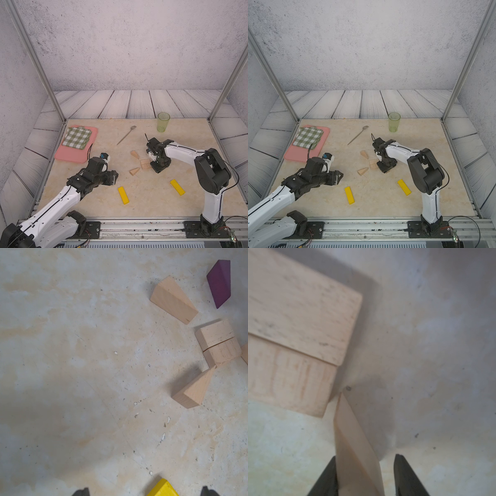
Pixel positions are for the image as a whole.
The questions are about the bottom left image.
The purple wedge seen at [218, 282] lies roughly 29.4 cm from the fingertips.
